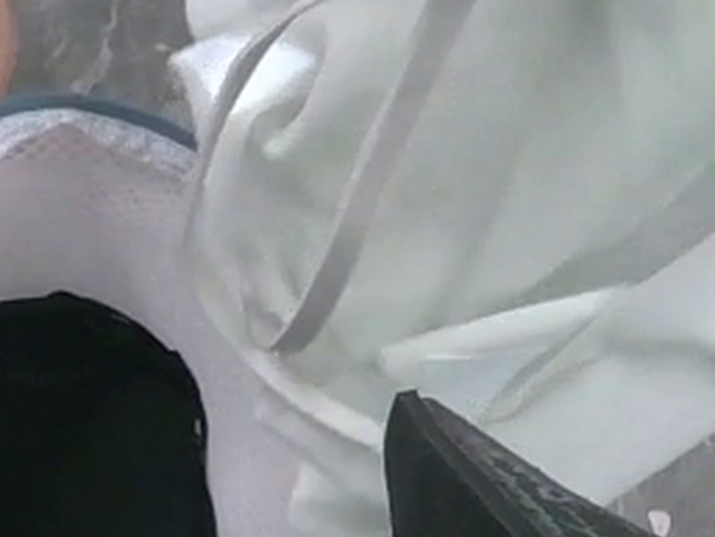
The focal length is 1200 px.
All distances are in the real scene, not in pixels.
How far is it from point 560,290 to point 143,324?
0.21m

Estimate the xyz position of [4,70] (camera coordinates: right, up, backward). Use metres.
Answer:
(-0.132, 0.074, -0.436)

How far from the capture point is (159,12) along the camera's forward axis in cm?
51.9

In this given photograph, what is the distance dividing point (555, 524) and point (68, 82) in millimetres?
417

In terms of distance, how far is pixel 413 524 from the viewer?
0.14 m

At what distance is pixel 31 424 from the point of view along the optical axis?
0.37 metres

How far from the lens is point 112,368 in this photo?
386 millimetres

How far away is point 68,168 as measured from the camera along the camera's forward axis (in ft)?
1.05

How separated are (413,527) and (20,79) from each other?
386 millimetres

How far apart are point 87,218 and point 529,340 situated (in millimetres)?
182

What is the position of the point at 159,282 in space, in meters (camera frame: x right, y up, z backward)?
(-0.061, -0.004, -0.364)

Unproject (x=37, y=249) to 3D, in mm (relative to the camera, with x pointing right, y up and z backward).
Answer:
(-97, 6, -353)

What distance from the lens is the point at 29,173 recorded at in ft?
1.03

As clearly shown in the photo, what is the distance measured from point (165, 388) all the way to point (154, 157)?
0.10 metres

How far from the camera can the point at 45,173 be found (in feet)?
1.04

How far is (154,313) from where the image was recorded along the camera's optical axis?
1.242ft

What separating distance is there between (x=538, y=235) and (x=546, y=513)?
94 millimetres

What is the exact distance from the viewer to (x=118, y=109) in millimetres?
316
